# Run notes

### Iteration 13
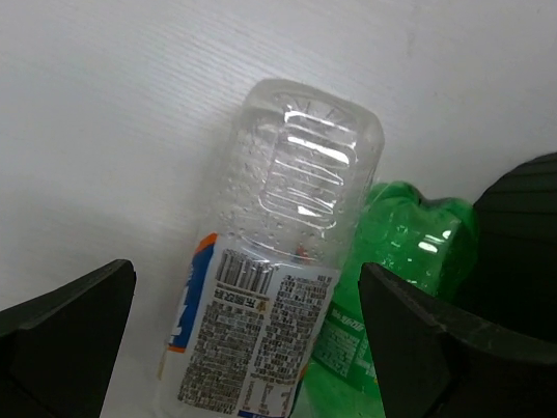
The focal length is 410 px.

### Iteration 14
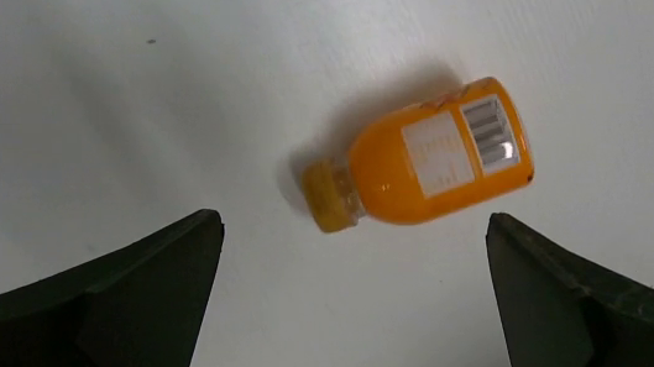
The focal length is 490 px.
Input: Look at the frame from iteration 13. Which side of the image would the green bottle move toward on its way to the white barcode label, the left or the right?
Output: Left
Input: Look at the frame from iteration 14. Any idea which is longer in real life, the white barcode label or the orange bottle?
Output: The orange bottle
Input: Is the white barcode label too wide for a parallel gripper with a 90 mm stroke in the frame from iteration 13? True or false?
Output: False
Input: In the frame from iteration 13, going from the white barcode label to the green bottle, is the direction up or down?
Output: Up
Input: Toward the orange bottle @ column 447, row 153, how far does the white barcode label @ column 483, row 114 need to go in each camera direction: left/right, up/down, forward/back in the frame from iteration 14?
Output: Left 19 mm, then down 20 mm, then back 3 mm
